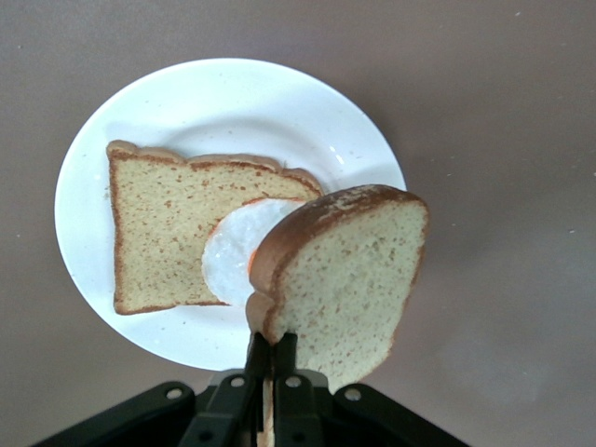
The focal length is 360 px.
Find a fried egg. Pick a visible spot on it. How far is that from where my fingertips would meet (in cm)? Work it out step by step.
Where the fingertips would meet: pixel (276, 356), depth ≈ 16.4 cm
Fried egg: pixel (234, 256), depth ≈ 23.7 cm
Ahead = object depth - fingertip depth = 23.7 - 16.4 = 7.3 cm
Right of the fingertips ≈ -3.3 cm
Down from the fingertips ≈ -3.9 cm
Total distance = √(ahead² + right² + down²) = √(7.3² + (-3.3)² + (-3.9)²) = 8.9 cm
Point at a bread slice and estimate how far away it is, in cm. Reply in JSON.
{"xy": [158, 223], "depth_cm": 22.0}
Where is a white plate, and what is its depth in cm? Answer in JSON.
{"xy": [234, 103], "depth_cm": 20.8}
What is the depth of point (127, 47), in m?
0.210
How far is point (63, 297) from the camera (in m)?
0.277
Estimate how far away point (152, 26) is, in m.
0.207
